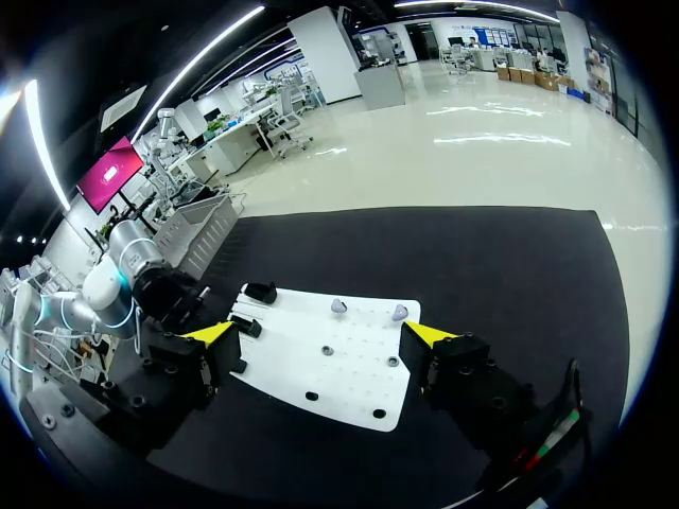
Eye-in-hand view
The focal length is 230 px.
Query: Is the point at (455, 156) farther from the camera than the point at (178, 195), or is it the other way around?
Result: The point at (178, 195).
Query: Now find how far the point at (464, 210) is from the point at (288, 60). Answer in metres.
Result: 6.40 m.
Query: Estimate the real-world distance between the point at (455, 156) and the point at (440, 97). Answer in metres.
Result: 2.23 m.
Query: In this image, which is closer: the point at (440, 97) or the point at (250, 214)?
Result: The point at (250, 214).
